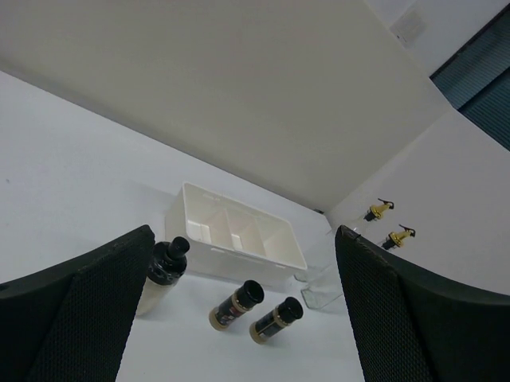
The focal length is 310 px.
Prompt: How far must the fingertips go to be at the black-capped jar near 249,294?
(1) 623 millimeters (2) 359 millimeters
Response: 2

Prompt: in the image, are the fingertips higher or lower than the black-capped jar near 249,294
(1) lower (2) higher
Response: 2

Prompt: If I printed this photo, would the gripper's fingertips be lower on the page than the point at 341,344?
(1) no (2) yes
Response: 1

